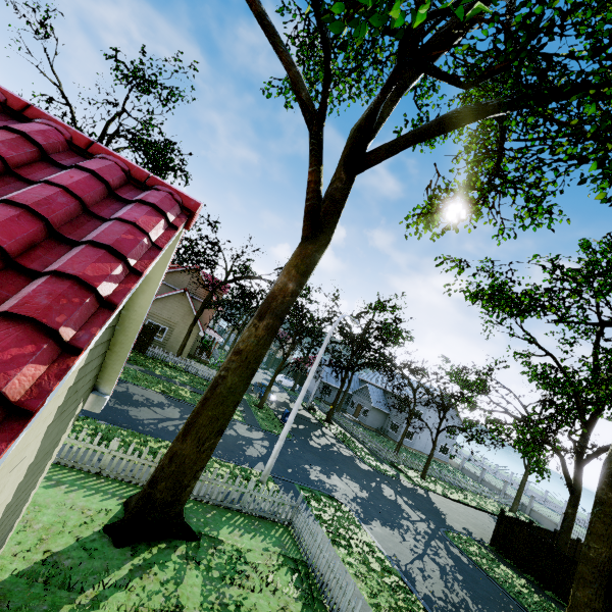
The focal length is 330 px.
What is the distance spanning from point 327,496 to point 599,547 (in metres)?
12.0

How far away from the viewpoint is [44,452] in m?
4.52

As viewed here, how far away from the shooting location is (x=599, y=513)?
6779mm

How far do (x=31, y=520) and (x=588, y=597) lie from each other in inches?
457

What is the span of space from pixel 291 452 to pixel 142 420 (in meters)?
9.47

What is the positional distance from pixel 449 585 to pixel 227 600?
10.5 metres

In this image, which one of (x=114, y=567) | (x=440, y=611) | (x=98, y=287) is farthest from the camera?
(x=440, y=611)

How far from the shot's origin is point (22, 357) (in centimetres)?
173

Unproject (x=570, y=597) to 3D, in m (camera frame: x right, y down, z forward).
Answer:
(5.49, 6.04, 6.66)

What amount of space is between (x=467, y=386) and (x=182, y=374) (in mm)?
24025

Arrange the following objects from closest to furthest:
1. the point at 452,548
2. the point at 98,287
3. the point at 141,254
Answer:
the point at 98,287, the point at 141,254, the point at 452,548

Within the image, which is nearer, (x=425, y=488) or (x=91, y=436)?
(x=91, y=436)

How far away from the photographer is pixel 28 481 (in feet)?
14.8

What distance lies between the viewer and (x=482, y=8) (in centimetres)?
340

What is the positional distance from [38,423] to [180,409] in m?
17.1

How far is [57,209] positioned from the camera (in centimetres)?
249

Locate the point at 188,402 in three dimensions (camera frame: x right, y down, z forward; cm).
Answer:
(-754, 620, 2119)

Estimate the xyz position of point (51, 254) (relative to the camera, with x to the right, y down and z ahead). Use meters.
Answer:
(-1.76, -0.36, 2.31)

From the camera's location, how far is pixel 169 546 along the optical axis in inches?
324

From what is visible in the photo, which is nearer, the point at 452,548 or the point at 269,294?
the point at 269,294

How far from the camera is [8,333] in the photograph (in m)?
1.77

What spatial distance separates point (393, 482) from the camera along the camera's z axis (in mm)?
24847

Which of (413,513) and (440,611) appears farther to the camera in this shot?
(413,513)
